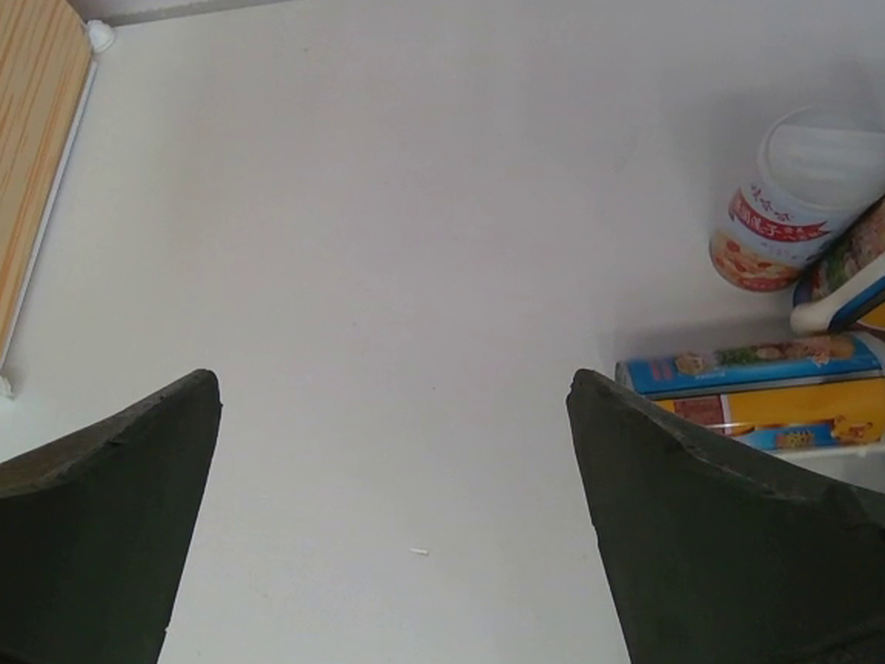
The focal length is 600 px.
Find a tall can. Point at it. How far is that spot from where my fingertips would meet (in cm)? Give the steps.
Where the fingertips would meet: pixel (392, 381), depth ≈ 14.9 cm
Tall can: pixel (822, 156), depth ≈ 31.9 cm
Ahead = object depth - fingertip depth = 31.9 - 14.9 = 17.0 cm
Right of the fingertips ≈ 22.9 cm
Down from the fingertips ≈ -10.1 cm
Straight-line distance = sqrt(ahead^2 + right^2 + down^2) = sqrt(17.0^2 + 22.9^2 + (-10.1)^2) = 30.3 cm
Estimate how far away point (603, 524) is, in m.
0.12
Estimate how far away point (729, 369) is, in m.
0.35
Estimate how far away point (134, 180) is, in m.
0.58
